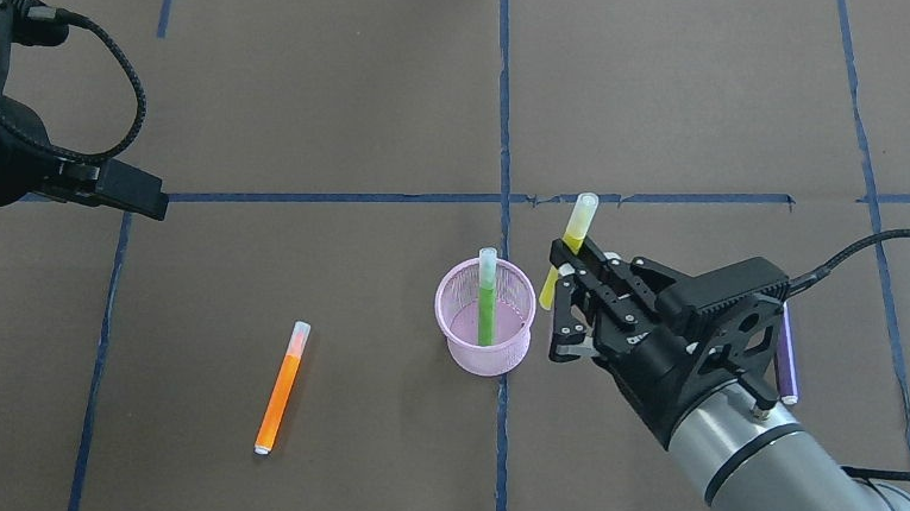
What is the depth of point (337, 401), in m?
0.82
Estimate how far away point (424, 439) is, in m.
0.81
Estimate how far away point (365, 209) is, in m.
0.89
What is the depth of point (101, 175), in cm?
56.4
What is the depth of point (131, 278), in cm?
85.9
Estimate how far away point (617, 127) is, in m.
0.93
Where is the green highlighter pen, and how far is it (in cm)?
(485, 320), 79.3 cm
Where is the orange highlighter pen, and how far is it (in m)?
(301, 329), 0.834 m
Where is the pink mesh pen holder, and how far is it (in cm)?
(484, 320), 79.3 cm
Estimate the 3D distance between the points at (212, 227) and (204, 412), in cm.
20.2
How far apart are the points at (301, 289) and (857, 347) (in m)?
0.57
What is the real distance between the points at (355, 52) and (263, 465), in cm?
48.0
